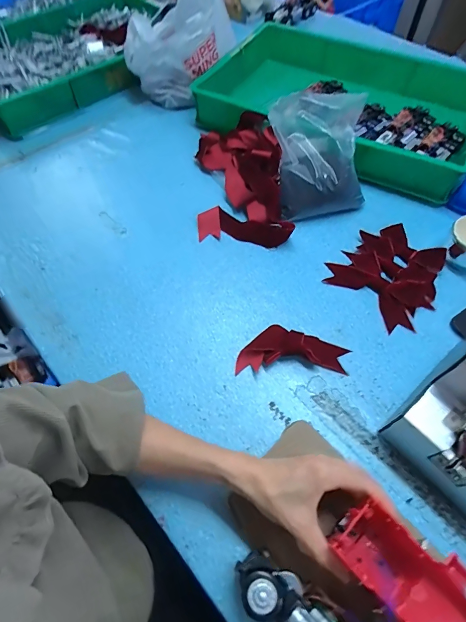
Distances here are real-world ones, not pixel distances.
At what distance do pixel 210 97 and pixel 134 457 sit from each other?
0.682 m

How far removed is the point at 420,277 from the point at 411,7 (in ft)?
6.130

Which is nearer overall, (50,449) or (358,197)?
(50,449)

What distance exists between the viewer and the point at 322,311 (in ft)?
1.722

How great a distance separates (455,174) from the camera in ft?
1.935

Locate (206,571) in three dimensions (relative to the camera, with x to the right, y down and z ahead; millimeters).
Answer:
(-28, 269, 361)

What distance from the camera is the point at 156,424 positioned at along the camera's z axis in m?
0.367

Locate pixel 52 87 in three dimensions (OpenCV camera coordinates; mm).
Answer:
(-366, -452, 707)

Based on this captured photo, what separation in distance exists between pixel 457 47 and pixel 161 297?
2286 millimetres

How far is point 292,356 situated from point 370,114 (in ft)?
1.844

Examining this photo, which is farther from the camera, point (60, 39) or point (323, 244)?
point (60, 39)

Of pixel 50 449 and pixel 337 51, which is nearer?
pixel 50 449

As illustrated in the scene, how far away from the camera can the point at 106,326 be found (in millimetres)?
511

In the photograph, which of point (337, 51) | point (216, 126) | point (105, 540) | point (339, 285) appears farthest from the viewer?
point (337, 51)

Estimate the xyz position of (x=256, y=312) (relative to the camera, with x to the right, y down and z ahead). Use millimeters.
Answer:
(35, 3, 525)

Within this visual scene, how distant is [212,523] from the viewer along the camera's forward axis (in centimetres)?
38.2

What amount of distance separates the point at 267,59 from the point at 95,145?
1.579ft

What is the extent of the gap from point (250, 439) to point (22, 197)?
0.602 metres

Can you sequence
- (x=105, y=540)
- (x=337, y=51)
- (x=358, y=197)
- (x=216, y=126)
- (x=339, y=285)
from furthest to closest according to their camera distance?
(x=337, y=51)
(x=216, y=126)
(x=358, y=197)
(x=339, y=285)
(x=105, y=540)

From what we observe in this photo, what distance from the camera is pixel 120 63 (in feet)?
2.594

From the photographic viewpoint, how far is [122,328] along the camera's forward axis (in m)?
0.510

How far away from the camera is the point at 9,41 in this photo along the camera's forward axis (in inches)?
35.66

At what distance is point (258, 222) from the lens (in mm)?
591
